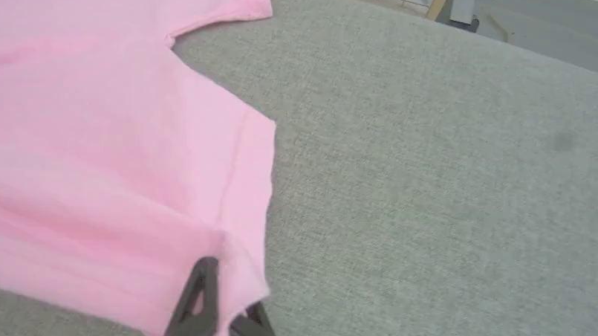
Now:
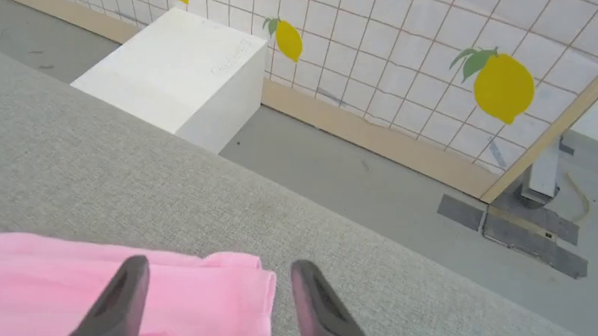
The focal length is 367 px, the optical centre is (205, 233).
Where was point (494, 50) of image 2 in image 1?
out of view
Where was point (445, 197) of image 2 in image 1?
hidden
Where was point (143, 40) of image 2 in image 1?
out of view
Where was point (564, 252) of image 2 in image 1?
hidden
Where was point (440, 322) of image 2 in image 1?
[333, 2]
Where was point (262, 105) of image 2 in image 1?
out of view
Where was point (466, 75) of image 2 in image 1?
out of view
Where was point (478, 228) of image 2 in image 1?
hidden
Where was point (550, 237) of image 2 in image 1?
hidden
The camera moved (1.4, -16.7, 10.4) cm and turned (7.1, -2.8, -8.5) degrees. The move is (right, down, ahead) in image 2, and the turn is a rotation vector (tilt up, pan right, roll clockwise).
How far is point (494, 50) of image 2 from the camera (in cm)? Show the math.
Same point in image 1: out of view, so can't triangulate
Depth by eye ≈ 47.6 cm
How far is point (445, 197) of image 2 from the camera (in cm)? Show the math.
Same point in image 1: hidden, so can't triangulate
Depth by eye ≈ 66.8 cm
